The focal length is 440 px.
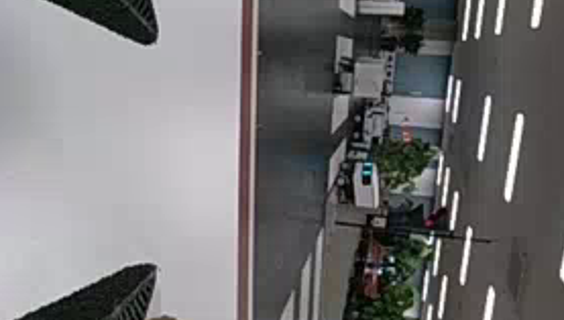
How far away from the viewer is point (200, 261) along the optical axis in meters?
0.477

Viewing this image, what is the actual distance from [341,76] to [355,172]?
1.682 metres

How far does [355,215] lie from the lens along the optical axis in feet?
24.184

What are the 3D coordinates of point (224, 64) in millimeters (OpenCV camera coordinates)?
(-59, -102, 475)

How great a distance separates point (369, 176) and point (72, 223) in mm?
7349

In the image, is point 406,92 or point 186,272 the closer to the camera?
point 186,272

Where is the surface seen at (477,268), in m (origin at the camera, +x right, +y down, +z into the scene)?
(3.511, 1.942, 7.578)

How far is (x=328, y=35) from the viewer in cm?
573.0

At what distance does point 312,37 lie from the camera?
483.2cm

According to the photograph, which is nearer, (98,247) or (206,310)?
(98,247)

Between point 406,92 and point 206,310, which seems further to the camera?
point 406,92

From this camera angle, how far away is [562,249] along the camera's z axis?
3997mm

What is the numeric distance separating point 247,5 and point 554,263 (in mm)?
3833

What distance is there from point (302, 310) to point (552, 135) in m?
3.623

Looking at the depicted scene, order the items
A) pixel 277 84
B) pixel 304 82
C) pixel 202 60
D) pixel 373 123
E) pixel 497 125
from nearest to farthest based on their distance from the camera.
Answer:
pixel 202 60 < pixel 277 84 < pixel 304 82 < pixel 497 125 < pixel 373 123

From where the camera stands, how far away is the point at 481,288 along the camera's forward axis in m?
7.176

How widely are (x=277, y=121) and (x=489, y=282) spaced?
4.950 meters

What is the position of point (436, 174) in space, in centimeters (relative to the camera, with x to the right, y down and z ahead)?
(335.6, 30.9, 923.4)

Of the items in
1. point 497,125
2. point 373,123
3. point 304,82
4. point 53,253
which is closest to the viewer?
point 53,253

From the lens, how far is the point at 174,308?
433mm

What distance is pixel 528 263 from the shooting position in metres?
4.988

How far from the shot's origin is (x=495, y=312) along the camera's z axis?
6.206 meters

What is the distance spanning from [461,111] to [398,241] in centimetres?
407.1
